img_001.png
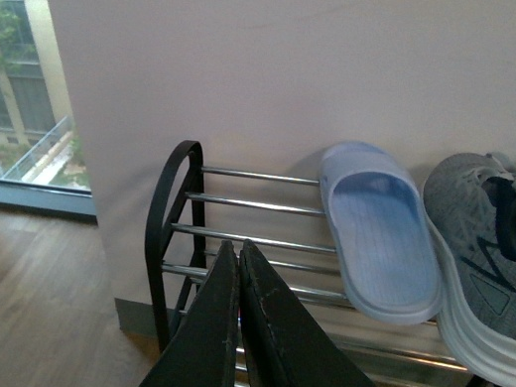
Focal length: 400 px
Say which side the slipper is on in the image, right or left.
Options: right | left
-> right
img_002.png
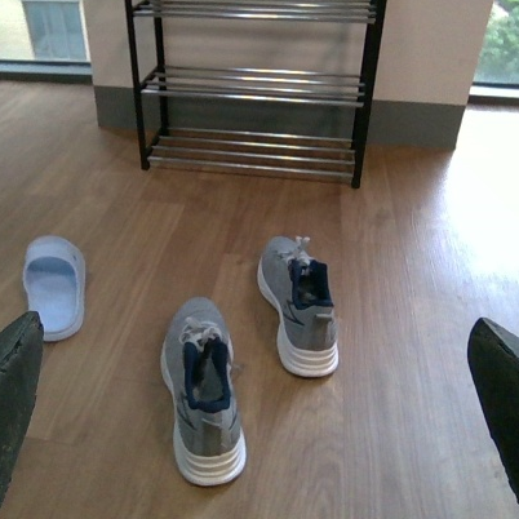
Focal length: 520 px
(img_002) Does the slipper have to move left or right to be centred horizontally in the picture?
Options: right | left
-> right
